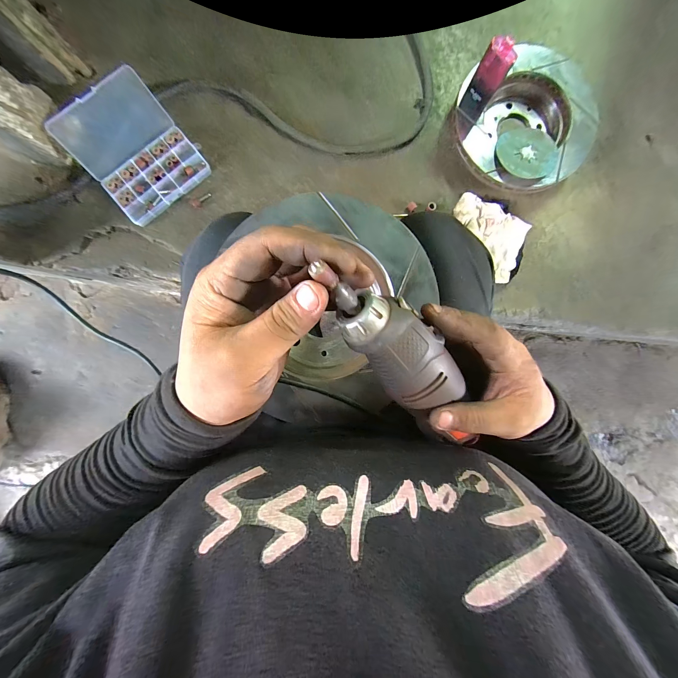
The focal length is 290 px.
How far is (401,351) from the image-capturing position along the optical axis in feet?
0.52

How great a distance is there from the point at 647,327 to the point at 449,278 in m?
0.54

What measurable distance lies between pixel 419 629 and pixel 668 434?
3.671 feet

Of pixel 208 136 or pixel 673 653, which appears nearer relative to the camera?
pixel 673 653

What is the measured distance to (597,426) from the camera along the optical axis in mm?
805

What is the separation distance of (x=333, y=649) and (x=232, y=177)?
63.5cm

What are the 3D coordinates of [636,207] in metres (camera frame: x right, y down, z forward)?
(0.575, -0.255, 0.552)

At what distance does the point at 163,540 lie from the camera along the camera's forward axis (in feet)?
0.47

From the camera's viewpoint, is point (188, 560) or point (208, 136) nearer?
point (188, 560)

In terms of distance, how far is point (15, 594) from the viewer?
0.15m

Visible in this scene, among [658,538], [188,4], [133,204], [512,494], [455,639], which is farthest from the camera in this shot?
[188,4]

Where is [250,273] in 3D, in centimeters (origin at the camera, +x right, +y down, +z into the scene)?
(-4.1, -3.0, 13.2)

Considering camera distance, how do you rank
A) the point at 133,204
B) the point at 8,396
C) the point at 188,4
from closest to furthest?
the point at 133,204, the point at 188,4, the point at 8,396

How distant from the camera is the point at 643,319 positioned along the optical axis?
562mm

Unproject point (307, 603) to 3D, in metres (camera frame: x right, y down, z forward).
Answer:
(-0.013, 0.112, 0.121)

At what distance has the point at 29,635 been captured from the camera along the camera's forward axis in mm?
129

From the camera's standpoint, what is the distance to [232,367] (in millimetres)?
128

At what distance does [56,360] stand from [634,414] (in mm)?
1584

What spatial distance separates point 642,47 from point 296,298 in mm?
1048

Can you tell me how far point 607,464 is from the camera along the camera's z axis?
2.594 feet

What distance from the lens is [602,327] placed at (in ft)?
1.85

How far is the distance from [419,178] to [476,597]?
2.007ft

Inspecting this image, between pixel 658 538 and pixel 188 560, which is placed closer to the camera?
pixel 188 560
